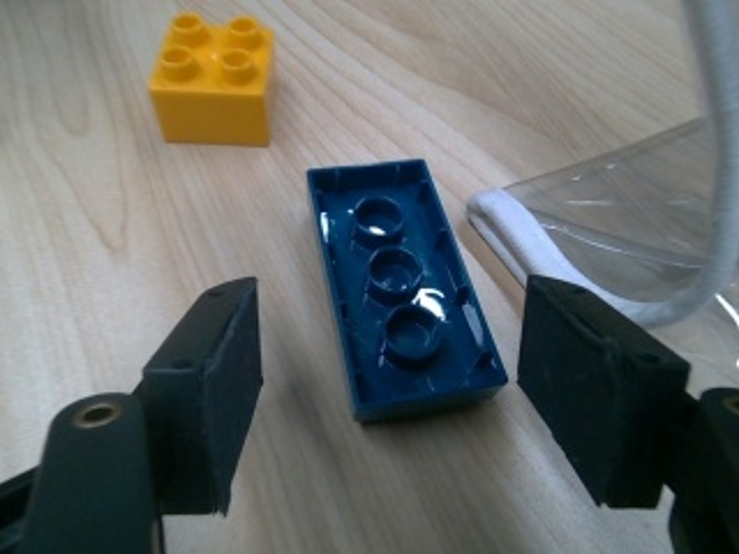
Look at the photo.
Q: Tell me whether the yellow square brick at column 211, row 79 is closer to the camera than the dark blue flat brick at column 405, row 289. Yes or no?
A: no
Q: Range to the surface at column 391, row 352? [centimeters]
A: 10.4 cm
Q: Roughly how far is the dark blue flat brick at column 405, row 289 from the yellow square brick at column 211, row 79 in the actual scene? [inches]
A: 3.2 in
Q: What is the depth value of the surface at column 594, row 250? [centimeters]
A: 13.6 cm
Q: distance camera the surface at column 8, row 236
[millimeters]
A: 125 mm
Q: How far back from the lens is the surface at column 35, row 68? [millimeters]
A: 161 mm
